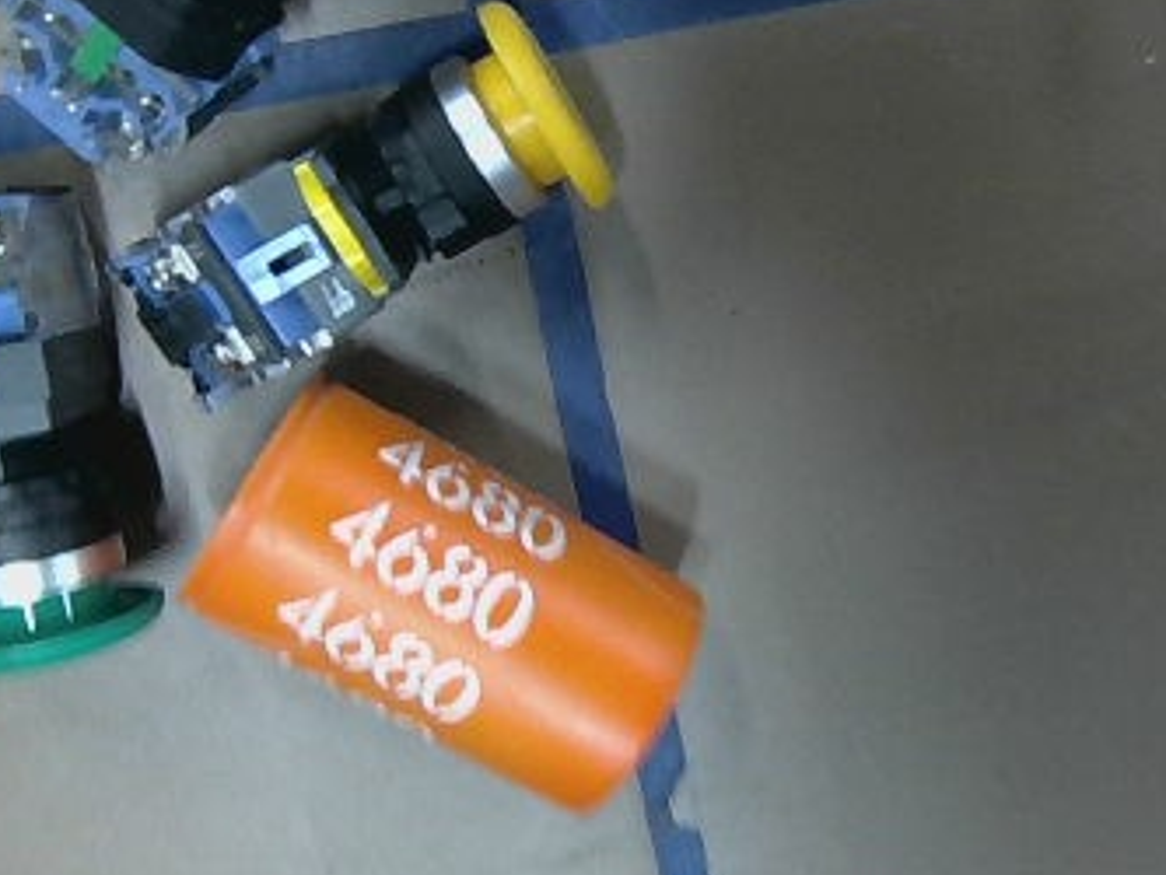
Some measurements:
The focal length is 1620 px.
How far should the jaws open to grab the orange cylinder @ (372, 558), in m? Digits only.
0.044
